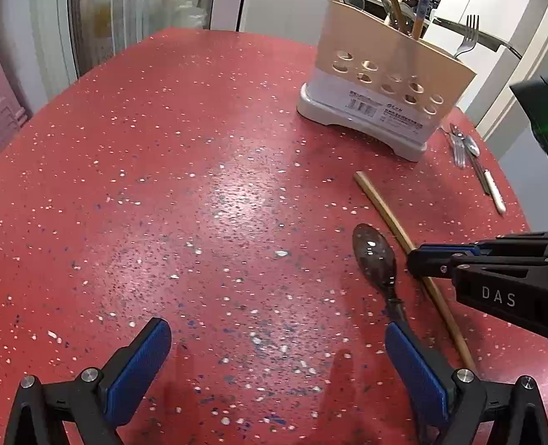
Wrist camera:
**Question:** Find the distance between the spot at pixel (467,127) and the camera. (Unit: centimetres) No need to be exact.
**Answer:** ~41 centimetres.

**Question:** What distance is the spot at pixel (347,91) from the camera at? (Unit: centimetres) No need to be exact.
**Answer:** ~22 centimetres.

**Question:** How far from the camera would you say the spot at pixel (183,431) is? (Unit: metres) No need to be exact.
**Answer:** ~0.09 metres.

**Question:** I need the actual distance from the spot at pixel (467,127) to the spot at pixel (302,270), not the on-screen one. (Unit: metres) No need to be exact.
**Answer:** ~0.53 metres.

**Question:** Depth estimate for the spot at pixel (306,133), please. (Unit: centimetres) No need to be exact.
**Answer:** ~24 centimetres.

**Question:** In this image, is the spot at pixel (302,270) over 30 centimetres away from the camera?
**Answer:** No.

